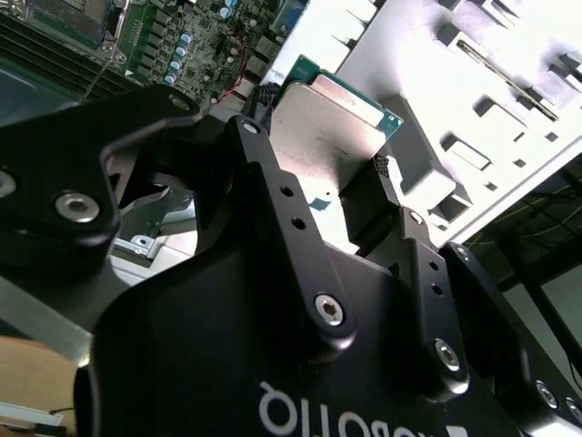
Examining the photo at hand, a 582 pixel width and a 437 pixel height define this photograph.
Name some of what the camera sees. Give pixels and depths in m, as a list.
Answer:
- cpu (332,113): 0.140 m

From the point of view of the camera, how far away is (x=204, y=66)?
1.081 feet

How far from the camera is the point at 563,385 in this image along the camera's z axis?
0.10 meters

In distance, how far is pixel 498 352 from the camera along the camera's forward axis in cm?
10.1

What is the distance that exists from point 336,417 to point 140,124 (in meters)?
0.08

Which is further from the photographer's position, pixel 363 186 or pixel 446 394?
pixel 363 186

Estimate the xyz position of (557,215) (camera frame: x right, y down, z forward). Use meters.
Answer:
(1.167, -0.009, 1.547)

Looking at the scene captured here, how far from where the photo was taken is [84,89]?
0.34m

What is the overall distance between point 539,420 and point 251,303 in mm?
75

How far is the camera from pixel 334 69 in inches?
13.53

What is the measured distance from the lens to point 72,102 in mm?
351

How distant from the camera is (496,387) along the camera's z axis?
96 mm

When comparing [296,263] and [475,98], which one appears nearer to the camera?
[296,263]

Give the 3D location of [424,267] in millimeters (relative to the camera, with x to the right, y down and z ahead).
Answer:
(37, 14, 100)

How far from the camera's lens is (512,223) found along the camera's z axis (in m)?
1.57

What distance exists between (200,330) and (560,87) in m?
0.43

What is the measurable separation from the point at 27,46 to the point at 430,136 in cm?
39.8

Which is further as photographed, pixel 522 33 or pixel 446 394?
pixel 522 33
